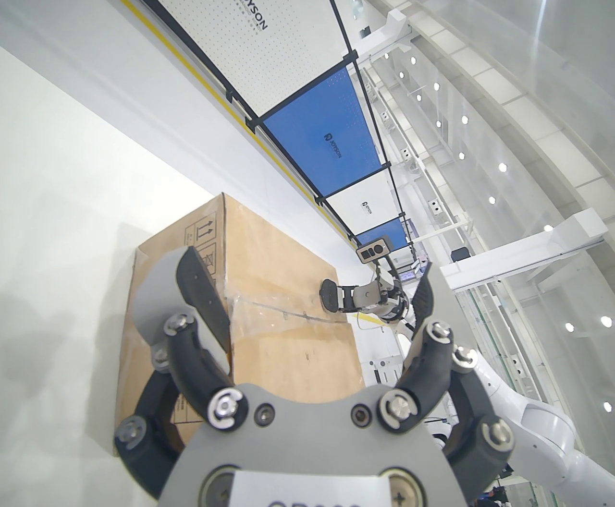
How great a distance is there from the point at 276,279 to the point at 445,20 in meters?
7.557

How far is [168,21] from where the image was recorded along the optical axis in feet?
4.786

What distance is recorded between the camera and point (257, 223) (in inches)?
10.91

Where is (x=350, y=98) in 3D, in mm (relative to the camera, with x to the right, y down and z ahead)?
(360, -1521, 2194)

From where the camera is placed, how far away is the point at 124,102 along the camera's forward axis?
3.471ft

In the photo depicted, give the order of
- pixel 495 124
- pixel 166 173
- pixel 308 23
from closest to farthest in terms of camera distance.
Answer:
pixel 166 173 < pixel 308 23 < pixel 495 124

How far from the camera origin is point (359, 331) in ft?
9.611

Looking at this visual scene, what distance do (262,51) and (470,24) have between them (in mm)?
5643

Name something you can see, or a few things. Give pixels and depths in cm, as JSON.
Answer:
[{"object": "box", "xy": [283, 346], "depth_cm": 23.9}]

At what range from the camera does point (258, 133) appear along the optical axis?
92.97 inches

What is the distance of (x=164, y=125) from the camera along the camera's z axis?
4.104 feet

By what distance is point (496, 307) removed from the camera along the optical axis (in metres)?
6.014

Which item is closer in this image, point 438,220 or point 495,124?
point 495,124

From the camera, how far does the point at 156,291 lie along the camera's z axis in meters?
0.080

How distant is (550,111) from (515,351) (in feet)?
18.815

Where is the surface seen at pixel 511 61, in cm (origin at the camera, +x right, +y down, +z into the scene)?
(402.1, -390.5, 412.4)

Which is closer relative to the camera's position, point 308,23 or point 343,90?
point 308,23

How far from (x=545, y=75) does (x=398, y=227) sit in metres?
4.075
